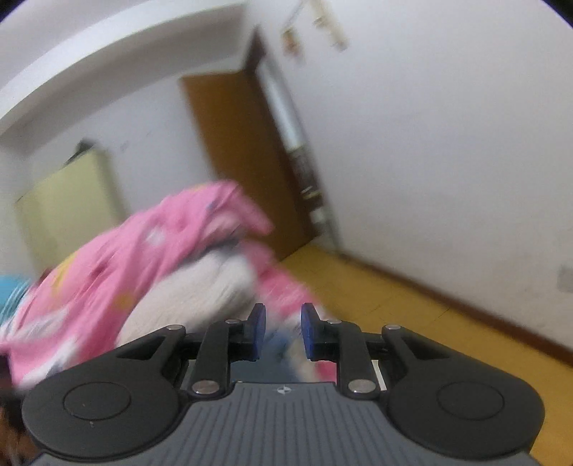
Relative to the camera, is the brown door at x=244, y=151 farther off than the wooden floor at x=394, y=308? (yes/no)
yes
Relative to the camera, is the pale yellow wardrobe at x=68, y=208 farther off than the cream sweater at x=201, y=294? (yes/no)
yes
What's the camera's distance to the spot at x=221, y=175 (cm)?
I'd estimate 226.1 cm.
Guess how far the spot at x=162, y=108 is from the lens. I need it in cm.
It's 221.3 cm away.
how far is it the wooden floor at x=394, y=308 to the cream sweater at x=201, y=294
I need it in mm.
It comes to 1256 mm.
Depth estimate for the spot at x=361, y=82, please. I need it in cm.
102.3 cm.
